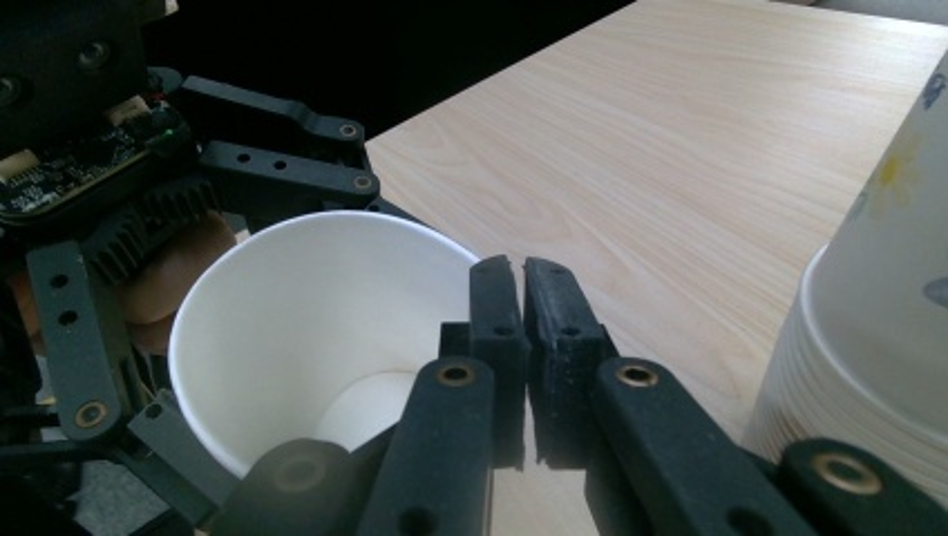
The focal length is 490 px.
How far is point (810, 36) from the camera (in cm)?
39.7
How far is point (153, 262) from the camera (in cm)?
14.3
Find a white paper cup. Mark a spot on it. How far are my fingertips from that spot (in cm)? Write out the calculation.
Where the fingertips would meet: pixel (511, 305), depth ≈ 11.2 cm
White paper cup: pixel (314, 313), depth ≈ 11.8 cm
Forward = object depth - fingertip depth = 11.8 - 11.2 = 0.6 cm
Right of the fingertips ≈ -4.7 cm
Down from the fingertips ≈ 0.3 cm
Total distance = sqrt(forward^2 + right^2 + down^2) = sqrt(0.6^2 + (-4.7)^2 + 0.3^2) = 4.7 cm
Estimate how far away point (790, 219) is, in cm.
27.4
